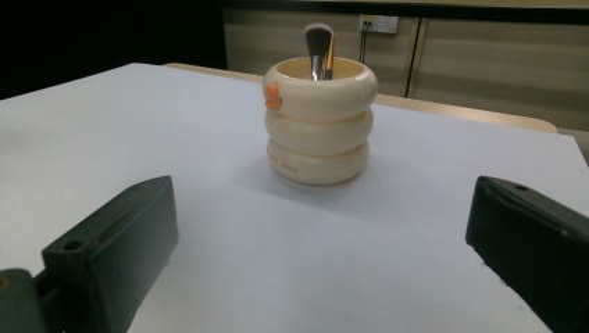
The holder has a width of 0.09m.
The actual distance between the brush at [318, 47] and the holder at [320, 129] is close to 0.09m.
